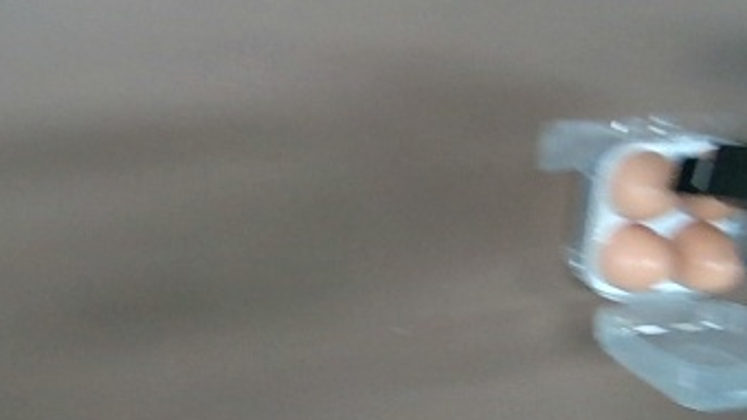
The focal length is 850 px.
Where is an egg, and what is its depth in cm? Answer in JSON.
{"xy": [633, 260], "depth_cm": 51.1}
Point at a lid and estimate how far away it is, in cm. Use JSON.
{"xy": [717, 355], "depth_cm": 48.3}
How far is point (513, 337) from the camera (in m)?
0.562
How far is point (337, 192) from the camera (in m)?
0.510
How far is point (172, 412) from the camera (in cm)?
53.4
